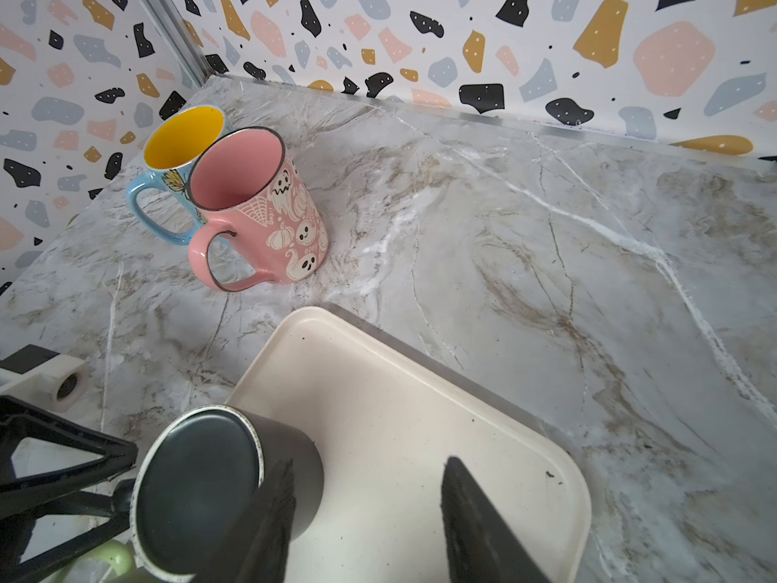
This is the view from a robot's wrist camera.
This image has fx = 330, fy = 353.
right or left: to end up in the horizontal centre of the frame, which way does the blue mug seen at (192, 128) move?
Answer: right
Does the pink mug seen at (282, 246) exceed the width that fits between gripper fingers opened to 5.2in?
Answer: no
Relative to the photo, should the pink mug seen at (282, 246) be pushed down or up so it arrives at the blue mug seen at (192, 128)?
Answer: up
